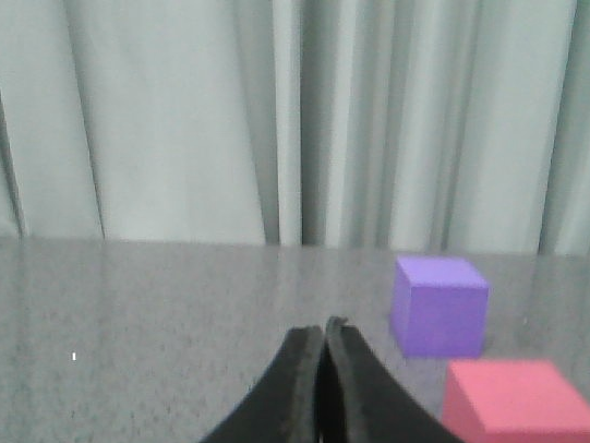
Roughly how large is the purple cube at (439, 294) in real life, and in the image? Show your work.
Actual size ≈ 8.5 cm
Edge pixels: (436, 356), (441, 257)
Apparent size = sqrt((441 - 436)^2 + (356 - 257)^2) = 99 px
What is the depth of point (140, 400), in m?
0.347
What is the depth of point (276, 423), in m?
0.077
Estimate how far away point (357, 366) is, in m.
0.098
